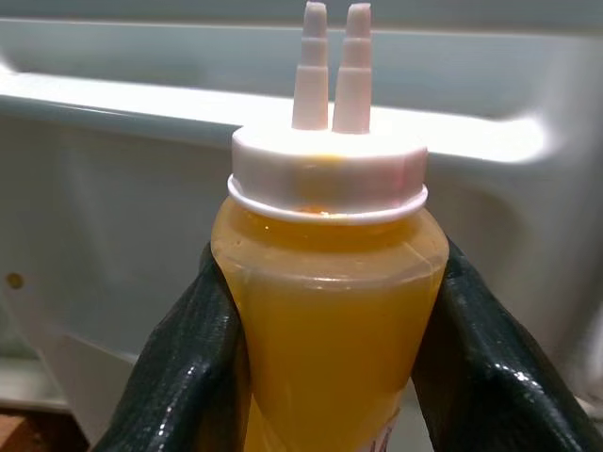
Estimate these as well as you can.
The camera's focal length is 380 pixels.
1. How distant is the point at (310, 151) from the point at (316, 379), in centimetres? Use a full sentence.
Going straight from the point at (316, 379) to the point at (310, 151) covers 3.9 centimeters.
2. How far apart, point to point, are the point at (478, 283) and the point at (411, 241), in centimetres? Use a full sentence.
distance from the point at (478, 283) to the point at (411, 241) is roughly 1.4 centimeters
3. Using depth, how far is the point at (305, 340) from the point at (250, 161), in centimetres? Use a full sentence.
Taking depth into account, the point at (305, 340) and the point at (250, 161) are 3.1 centimeters apart.
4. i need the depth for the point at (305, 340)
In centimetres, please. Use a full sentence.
The z-distance from the camera to the point at (305, 340) is 6.1 centimeters.
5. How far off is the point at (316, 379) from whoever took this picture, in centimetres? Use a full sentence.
The z-distance from the camera to the point at (316, 379) is 6.5 centimeters.
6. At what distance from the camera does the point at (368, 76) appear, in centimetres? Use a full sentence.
From the lens, the point at (368, 76) is about 6.4 centimeters away.
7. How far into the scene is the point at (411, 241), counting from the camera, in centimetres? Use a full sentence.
The point at (411, 241) has a depth from the camera of 6.6 centimeters.
